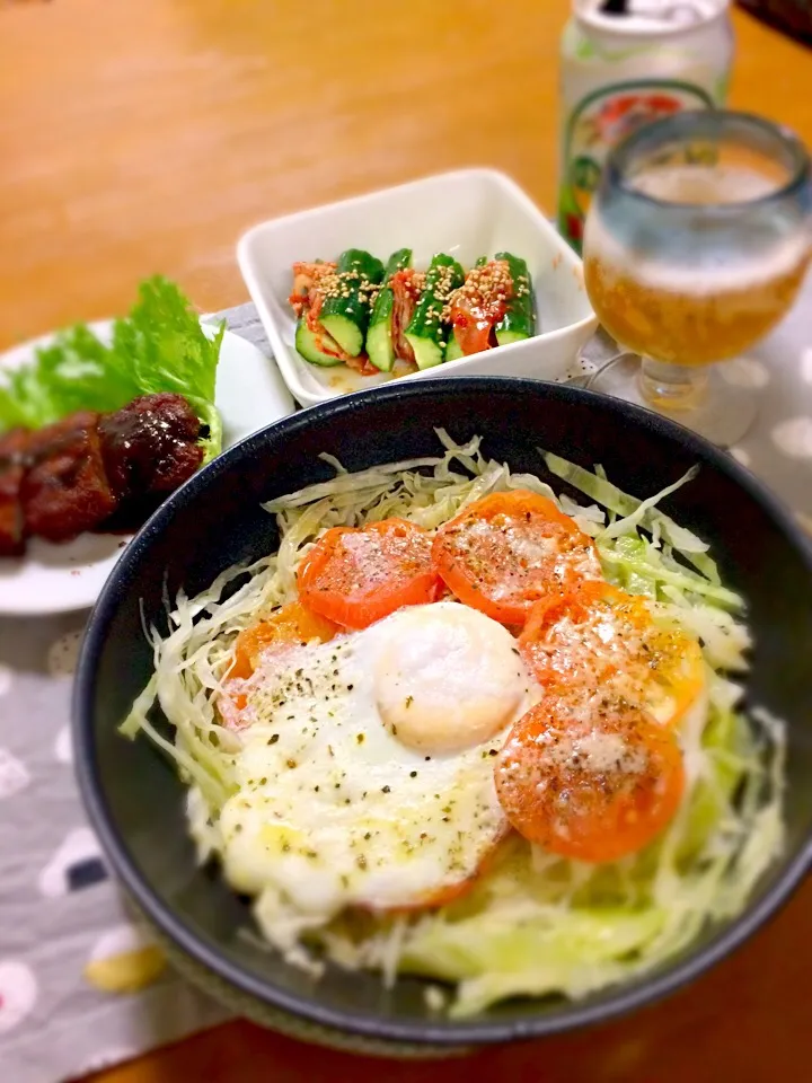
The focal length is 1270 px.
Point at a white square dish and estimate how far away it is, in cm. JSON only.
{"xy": [423, 230], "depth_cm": 57.2}
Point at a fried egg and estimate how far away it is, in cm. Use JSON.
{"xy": [372, 767], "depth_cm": 38.7}
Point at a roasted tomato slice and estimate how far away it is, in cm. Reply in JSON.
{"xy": [589, 777], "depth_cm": 37.0}
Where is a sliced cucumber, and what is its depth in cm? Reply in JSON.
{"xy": [385, 315], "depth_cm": 52.7}
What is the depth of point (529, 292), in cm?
53.6
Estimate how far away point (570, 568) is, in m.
0.424
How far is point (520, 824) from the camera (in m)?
0.368
